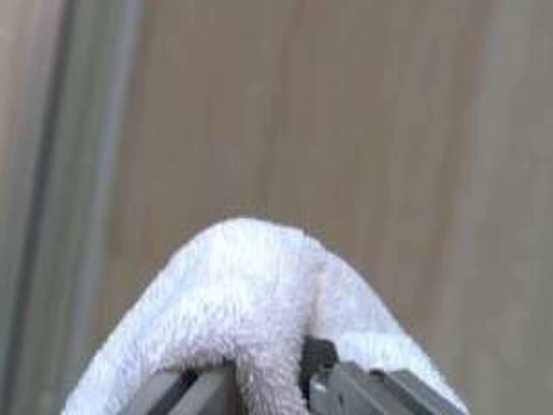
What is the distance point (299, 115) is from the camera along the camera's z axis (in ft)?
3.155

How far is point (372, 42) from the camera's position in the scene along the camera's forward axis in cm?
100.0

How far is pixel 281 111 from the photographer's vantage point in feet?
3.101

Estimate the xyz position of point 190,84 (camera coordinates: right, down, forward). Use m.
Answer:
(-0.129, -0.139, 0.879)

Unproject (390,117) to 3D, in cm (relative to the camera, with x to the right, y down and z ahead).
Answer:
(19.7, -11.9, 103.8)

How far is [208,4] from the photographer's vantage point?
2.856 feet

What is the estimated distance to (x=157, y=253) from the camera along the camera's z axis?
905mm

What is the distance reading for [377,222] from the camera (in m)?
1.058

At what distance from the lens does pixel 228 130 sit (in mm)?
911

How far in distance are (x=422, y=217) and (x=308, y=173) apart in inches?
9.53

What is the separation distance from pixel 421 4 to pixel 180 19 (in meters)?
0.428

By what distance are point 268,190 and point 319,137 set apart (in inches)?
4.34

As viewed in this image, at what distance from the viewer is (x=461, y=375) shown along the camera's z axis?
98.0 centimetres

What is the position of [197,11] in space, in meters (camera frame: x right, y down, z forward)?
(-0.117, -0.218, 0.866)

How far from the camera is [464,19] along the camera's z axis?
1072 mm
